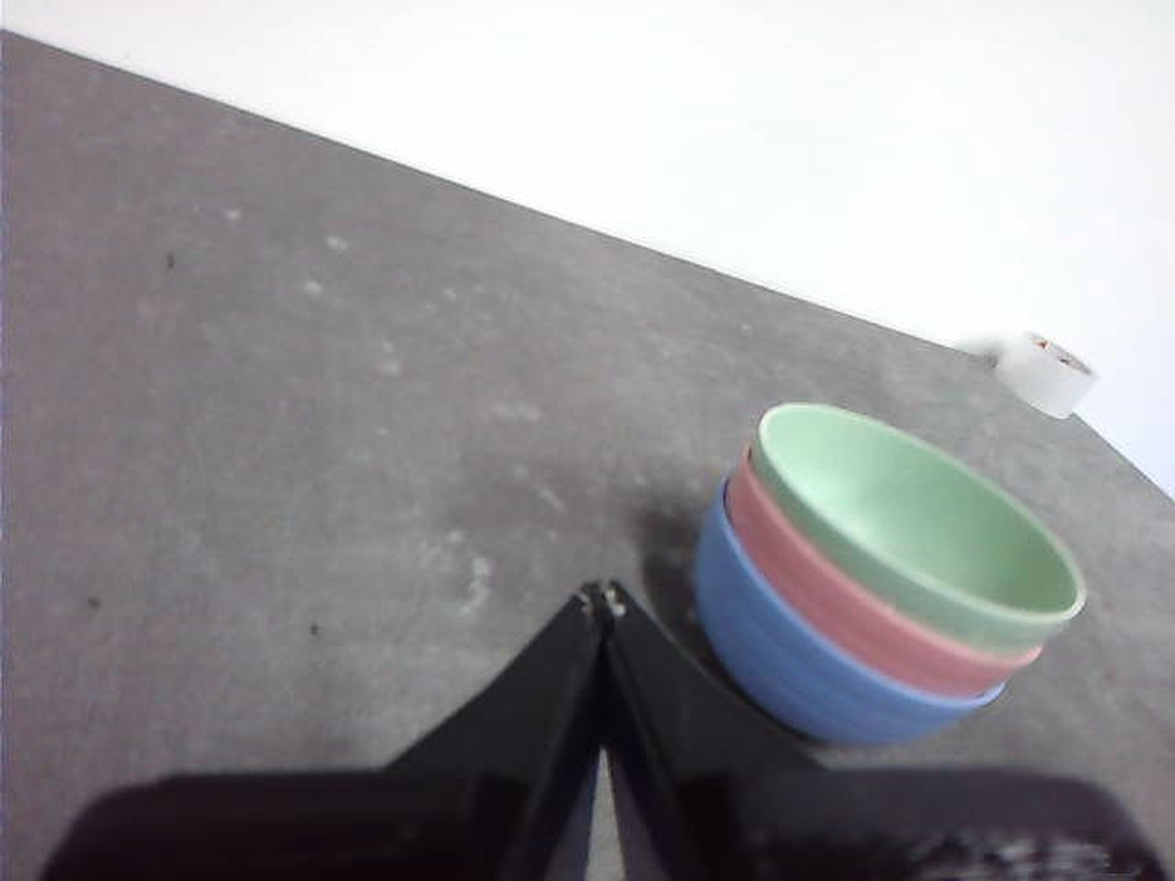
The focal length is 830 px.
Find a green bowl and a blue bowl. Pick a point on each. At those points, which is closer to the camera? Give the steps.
Green bowl: pixel (928, 533), depth ≈ 43.0 cm
Blue bowl: pixel (805, 680), depth ≈ 33.4 cm
Compare the depths: 33.4 < 43.0
Closer: blue bowl
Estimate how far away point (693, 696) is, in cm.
9.2
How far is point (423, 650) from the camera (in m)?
0.333
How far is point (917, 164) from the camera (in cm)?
90.6
